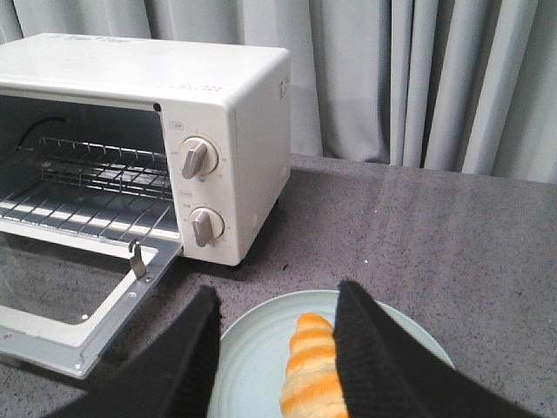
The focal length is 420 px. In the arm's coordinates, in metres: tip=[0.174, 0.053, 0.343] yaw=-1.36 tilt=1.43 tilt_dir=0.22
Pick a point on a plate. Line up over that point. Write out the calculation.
Plate: at (254, 344)
Going straight down, the gripper lands: below the image
Error right in the image: about -0.032 m
Error up in the image: about 0.186 m
Image right, in the arm's axes = (cos(yaw), sin(yaw)) = (cos(-1.36), sin(-1.36)) = (0.209, -0.978)
Image up, in the arm's axes = (-sin(yaw), cos(yaw)) = (0.978, 0.209)
Move = error right * image right + error up * image up = -0.032 * (0.209, -0.978) + 0.186 * (0.978, 0.209) = (0.175, 0.070) m
Goal = tip + move = (0.174, 0.053) + (0.175, 0.070) = (0.349, 0.123) m
Distance to move = sqrt(0.175^2 + 0.070^2) = 0.188 m
Already lined up (within 0.02 m)? 0.188 >= 0.02, so no
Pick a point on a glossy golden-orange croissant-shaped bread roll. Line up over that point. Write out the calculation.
Glossy golden-orange croissant-shaped bread roll: at (312, 389)
Going straight down, the gripper lands: below the image
Error right in the image: about 0.014 m
Error up in the image: about 0.115 m
Image right, in the arm's axes = (cos(yaw), sin(yaw)) = (cos(-1.36), sin(-1.36)) = (0.209, -0.978)
Image up, in the arm's axes = (-sin(yaw), cos(yaw)) = (0.978, 0.209)
Move = error right * image right + error up * image up = 0.014 * (0.209, -0.978) + 0.115 * (0.978, 0.209) = (0.115, 0.010) m
Goal = tip + move = (0.174, 0.053) + (0.115, 0.010) = (0.289, 0.063) m
Distance to move = sqrt(0.115^2 + 0.010^2) = 0.115 m
Already lined up (within 0.02 m)? 0.115 >= 0.02, so no
